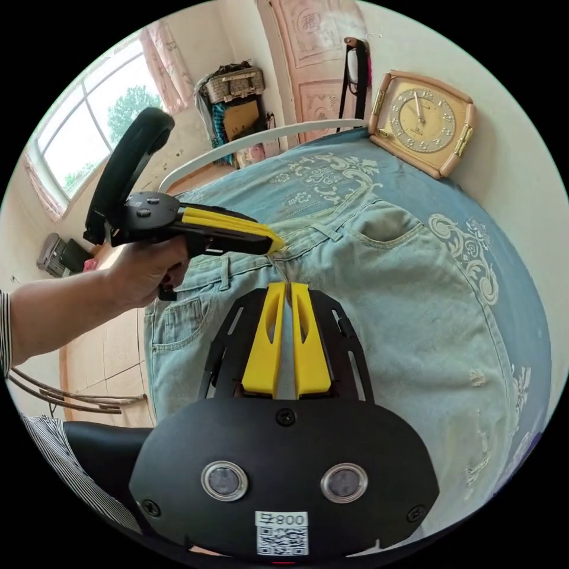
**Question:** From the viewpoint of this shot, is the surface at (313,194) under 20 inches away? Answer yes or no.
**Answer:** Yes.

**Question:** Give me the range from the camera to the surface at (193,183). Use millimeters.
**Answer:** Around 1627 millimeters.

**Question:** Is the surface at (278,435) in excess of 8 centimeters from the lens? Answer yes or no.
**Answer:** No.

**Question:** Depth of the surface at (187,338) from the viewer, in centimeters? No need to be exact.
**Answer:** It's 20 centimeters away.

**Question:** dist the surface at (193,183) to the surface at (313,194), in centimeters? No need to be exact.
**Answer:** About 207 centimeters.

